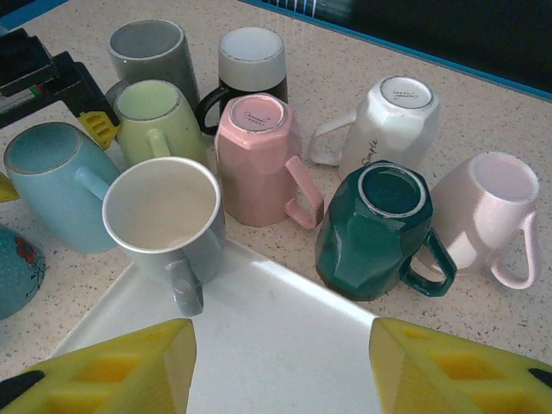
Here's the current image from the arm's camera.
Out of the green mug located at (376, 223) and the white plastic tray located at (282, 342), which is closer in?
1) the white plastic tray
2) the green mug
2
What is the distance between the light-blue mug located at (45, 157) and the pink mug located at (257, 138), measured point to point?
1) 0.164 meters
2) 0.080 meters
1
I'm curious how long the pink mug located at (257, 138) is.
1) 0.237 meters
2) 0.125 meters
2
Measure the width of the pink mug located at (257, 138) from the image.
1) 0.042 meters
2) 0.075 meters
2
